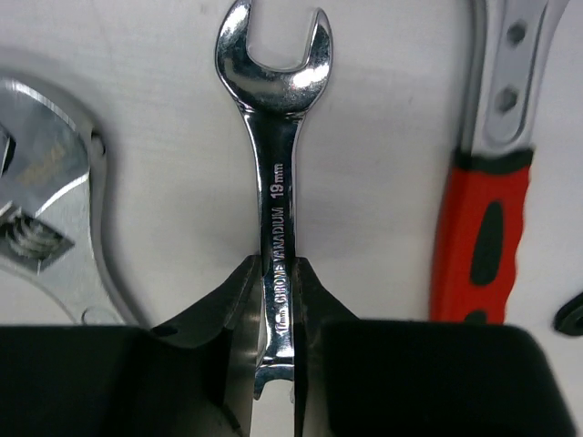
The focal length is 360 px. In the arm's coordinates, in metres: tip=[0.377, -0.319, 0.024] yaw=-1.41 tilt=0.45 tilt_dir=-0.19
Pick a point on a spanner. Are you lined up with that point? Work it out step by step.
Spanner: pixel (276, 182)
Where the gripper would land: (274, 264)
Gap right in the image ≈ 0.001 m
Gap up in the image ≈ 0.038 m
Image right, in the arm's axes = (cos(yaw), sin(yaw)) = (cos(-1.41), sin(-1.41)) = (0.160, -0.987)
Image up, in the arm's axes = (-sin(yaw), cos(yaw)) = (0.987, 0.160)
Move = gap right × image right + gap up × image up = 0.001 × (0.160, -0.987) + 0.038 × (0.987, 0.160) = (0.038, 0.005) m
Target = tip + move = (0.377, -0.319) + (0.038, 0.005) = (0.415, -0.314) m
Distance to move = √(0.038² + 0.005²) = 0.038 m
Lined up (within 0.02 m)? 0.038 ≥ 0.02, so no
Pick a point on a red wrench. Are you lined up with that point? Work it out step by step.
Red wrench: pixel (483, 237)
Where the gripper would land: (274, 264)
Gap right in the image ≈ 0.080 m
Gap up in the image ≈ 0.015 m
Image right, in the arm's axes = (cos(yaw), sin(yaw)) = (cos(-1.41), sin(-1.41)) = (0.160, -0.987)
Image up, in the arm's axes = (-sin(yaw), cos(yaw)) = (0.987, 0.160)
Move = gap right × image right + gap up × image up = 0.080 × (0.160, -0.987) + 0.015 × (0.987, 0.160) = (0.028, -0.077) m
Target = tip + move = (0.377, -0.319) + (0.028, -0.077) = (0.405, -0.396) m
Distance to move = √(0.028² + (-0.077)²) = 0.082 m
Lined up (within 0.02 m)? 0.082 ≥ 0.02, so no
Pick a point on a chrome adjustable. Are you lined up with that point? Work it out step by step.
Chrome adjustable: pixel (46, 209)
Where the gripper would land: (274, 264)
Gap right in the image ≈ -0.076 m
Gap up in the image ≈ 0.034 m
Image right, in the arm's axes = (cos(yaw), sin(yaw)) = (cos(-1.41), sin(-1.41)) = (0.160, -0.987)
Image up, in the arm's axes = (-sin(yaw), cos(yaw)) = (0.987, 0.160)
Move = gap right × image right + gap up × image up = -0.076 × (0.160, -0.987) + 0.034 × (0.987, 0.160) = (0.021, 0.080) m
Target = tip + move = (0.377, -0.319) + (0.021, 0.080) = (0.398, -0.239) m
Distance to move = √(0.021² + 0.080²) = 0.083 m
Lined up (within 0.02 m)? 0.083 ≥ 0.02, so no
